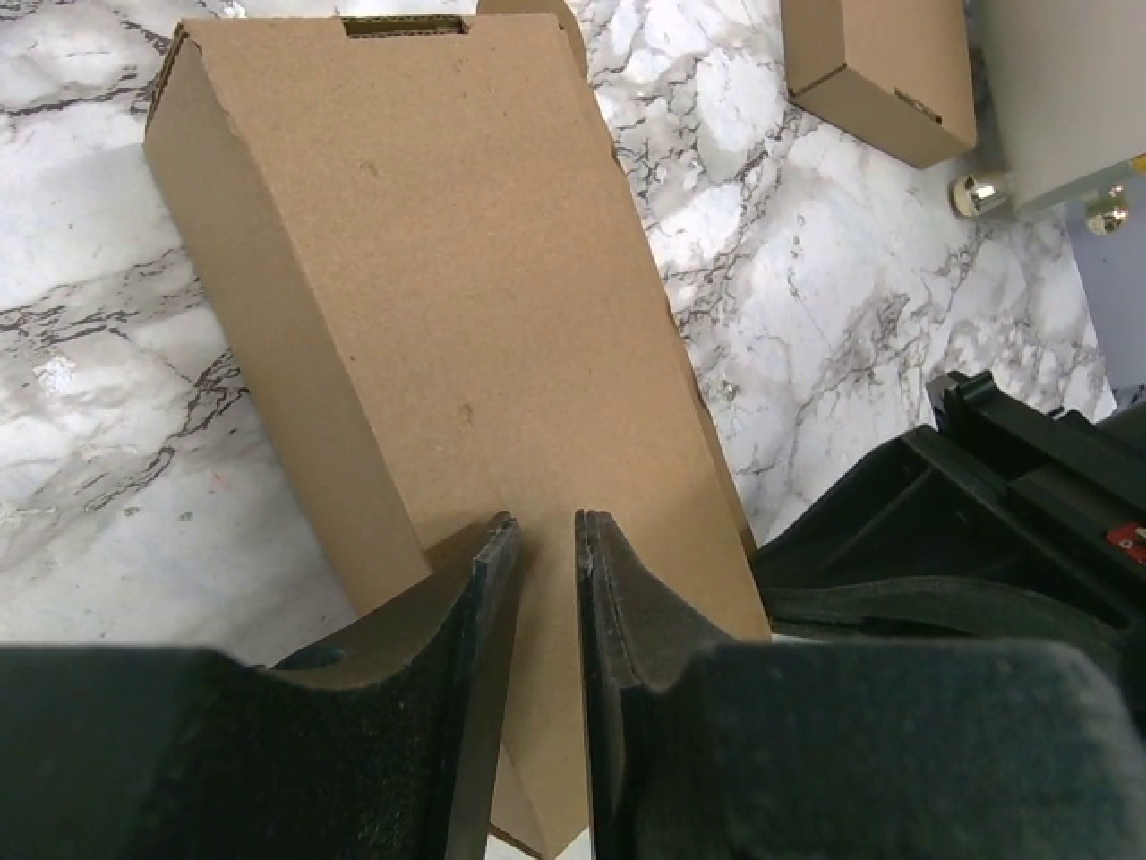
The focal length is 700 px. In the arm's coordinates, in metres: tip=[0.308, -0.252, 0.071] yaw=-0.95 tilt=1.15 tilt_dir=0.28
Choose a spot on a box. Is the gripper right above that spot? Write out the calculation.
Box: pixel (396, 192)
Where the gripper would land: (526, 527)
Error right in the image ≈ -0.034 m
Error up in the image ≈ 0.067 m
Image right, in the arm's axes = (cos(yaw), sin(yaw)) = (cos(-0.95), sin(-0.95)) = (0.582, -0.813)
Image up, in the arm's axes = (-sin(yaw), cos(yaw)) = (0.813, 0.582)
Move = error right · image right + error up · image up = -0.034 · (0.582, -0.813) + 0.067 · (0.813, 0.582) = (0.035, 0.067) m
Target = tip + move = (0.308, -0.252) + (0.035, 0.067) = (0.343, -0.185) m
Length of the move = √(0.035² + 0.067²) = 0.076 m
Lined up (within 0.02 m)? 0.076 ≥ 0.02, so no
